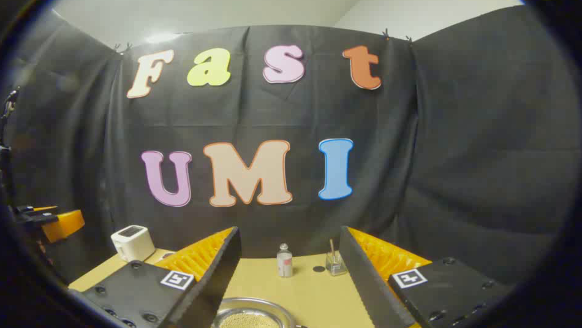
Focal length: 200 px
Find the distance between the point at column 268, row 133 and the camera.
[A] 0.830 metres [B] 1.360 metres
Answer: A
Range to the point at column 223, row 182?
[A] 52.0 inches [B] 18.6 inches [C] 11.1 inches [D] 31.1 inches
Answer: D
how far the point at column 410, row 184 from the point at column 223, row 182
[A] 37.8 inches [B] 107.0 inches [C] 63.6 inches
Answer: A
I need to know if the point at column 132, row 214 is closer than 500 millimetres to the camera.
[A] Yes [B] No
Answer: B
